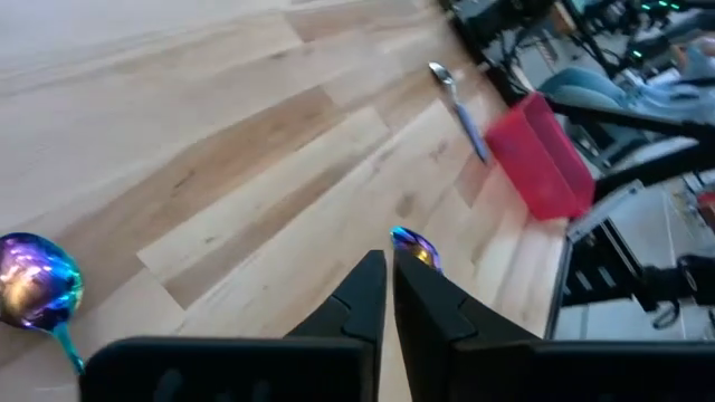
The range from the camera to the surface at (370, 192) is 35.3 centimetres.
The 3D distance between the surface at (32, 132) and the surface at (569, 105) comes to 69.4 centimetres.
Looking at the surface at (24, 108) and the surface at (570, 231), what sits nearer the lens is the surface at (24, 108).
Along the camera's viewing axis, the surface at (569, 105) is 61.5 centimetres out.
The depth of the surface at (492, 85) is 64.9 centimetres.
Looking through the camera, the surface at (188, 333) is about 21.2 centimetres away.
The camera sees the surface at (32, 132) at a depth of 19.9 centimetres.
